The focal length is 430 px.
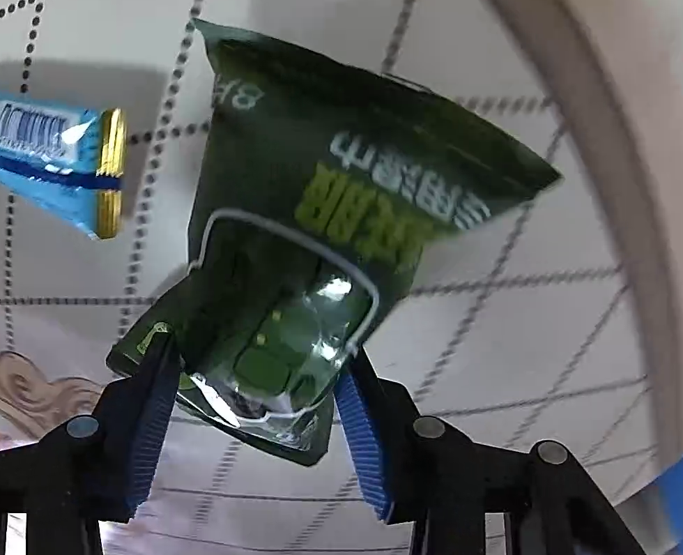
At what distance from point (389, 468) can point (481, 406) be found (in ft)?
0.321

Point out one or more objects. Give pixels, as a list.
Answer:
- green snack packet [327, 222]

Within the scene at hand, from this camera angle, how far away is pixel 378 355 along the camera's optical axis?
5.82 inches

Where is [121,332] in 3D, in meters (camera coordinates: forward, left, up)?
(0.146, 0.082, -0.023)

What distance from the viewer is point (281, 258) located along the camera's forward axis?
0.089 m

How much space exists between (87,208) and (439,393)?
0.137m

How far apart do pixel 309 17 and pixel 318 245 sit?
6.4cm

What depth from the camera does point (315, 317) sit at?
0.306ft

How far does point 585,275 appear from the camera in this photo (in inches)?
5.31

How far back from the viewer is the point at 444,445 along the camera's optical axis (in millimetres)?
77

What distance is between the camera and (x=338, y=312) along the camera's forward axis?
3.67 inches

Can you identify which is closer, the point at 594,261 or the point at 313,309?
the point at 313,309

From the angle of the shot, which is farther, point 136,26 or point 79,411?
point 79,411

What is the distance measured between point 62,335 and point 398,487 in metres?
0.147

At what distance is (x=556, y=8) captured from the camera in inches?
3.83

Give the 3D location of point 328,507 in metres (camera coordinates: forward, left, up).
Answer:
(0.190, 0.001, -0.113)

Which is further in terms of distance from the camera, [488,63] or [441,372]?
[441,372]

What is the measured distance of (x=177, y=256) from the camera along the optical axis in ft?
0.432
